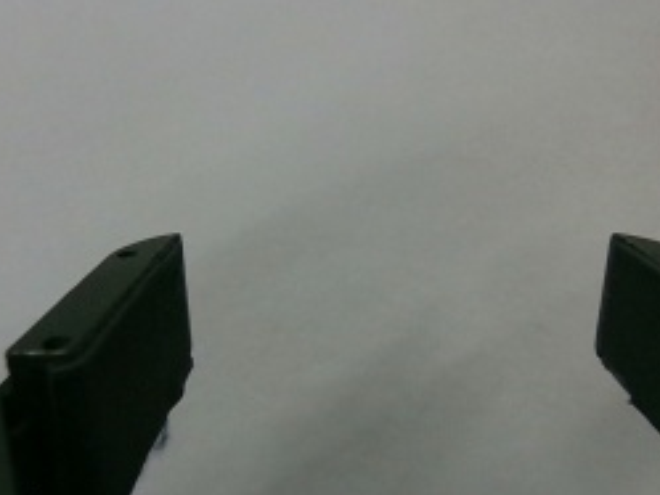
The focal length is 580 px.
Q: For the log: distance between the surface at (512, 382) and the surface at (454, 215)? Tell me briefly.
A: Straight line: 4.8 centimeters.
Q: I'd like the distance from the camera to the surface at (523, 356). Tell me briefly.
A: 13.6 centimeters or so.
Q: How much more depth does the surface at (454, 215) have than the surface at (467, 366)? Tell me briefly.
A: 2.1 centimeters farther.
